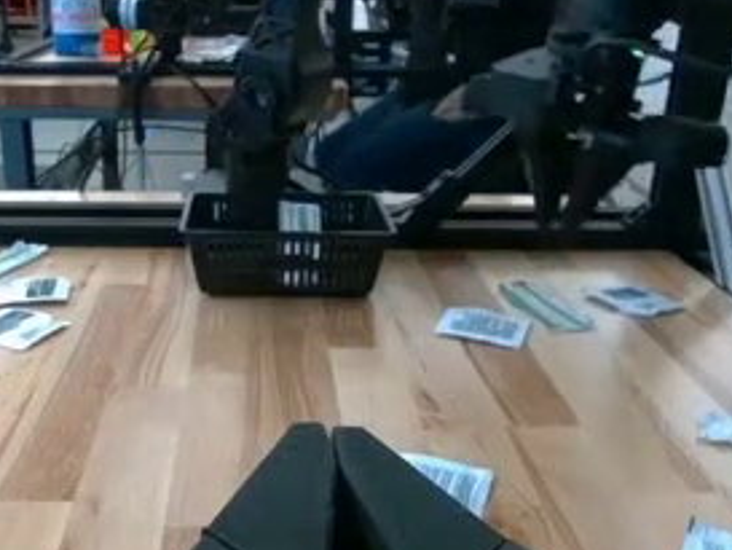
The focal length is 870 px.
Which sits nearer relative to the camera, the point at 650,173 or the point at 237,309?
the point at 237,309

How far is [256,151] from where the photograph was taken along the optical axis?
711 millimetres

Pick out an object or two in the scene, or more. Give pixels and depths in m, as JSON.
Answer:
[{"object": "basket", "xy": [290, 242], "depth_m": 0.630}]

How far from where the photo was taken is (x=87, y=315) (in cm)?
58.7

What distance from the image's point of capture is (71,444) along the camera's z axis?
0.434 meters

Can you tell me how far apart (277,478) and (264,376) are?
1.447 ft

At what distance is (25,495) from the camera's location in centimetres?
39.0

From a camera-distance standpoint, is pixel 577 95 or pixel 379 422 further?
pixel 577 95

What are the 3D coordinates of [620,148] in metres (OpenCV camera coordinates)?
(0.167, -0.083, 0.609)

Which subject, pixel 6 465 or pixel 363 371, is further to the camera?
pixel 363 371

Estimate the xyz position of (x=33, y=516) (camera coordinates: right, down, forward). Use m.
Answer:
(-0.152, 0.110, 0.376)

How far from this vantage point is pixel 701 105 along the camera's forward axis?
72.6 cm

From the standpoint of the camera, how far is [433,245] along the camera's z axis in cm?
77.5

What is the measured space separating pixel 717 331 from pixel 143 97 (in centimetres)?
93.2

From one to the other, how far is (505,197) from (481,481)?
1.471 ft

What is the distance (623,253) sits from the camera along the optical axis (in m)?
0.782

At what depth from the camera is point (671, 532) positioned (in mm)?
405
